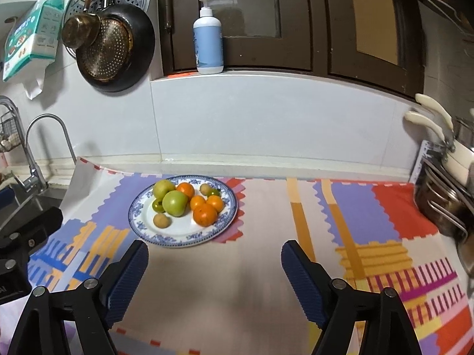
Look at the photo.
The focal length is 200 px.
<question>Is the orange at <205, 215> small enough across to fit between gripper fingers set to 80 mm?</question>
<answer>yes</answer>
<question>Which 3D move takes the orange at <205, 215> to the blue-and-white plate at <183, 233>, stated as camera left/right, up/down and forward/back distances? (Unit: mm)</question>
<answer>39 mm left, 32 mm down, 3 mm forward</answer>
